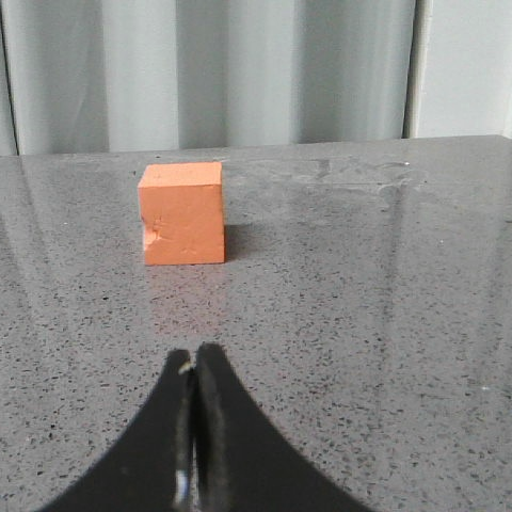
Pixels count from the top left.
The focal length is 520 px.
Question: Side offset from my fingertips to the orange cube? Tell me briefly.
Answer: 0.5 inches left.

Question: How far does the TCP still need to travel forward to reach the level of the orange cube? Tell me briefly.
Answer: I'd say 10.1 inches.

